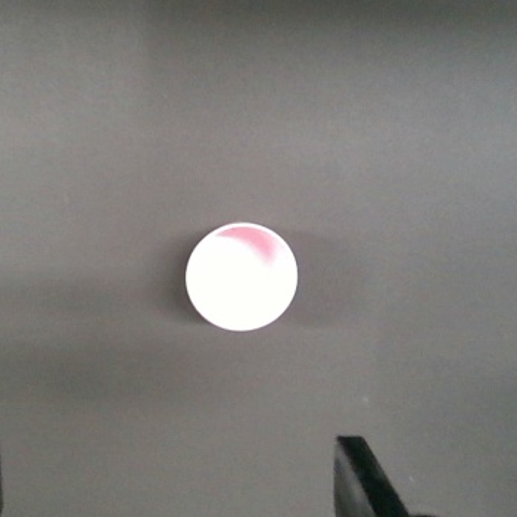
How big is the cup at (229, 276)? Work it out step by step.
Physical size ≈ 9.0 cm
Opposite edges: (184, 276), (298, 276)
Size in pixels = 298 - 184 = 114 px
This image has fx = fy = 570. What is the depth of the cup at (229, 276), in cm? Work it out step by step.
Distance from the camera = focal length * physical size / size in pixels = 570 * 9.0 / 114 = 45.0 cm
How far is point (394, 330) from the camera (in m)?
0.483
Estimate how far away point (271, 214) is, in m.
0.473
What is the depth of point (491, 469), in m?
0.498
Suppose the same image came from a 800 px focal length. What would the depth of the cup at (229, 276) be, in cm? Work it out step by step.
Distance from the camera = focal length * physical size / size in pixels = 800 * 9.0 / 114 = 63.2 cm
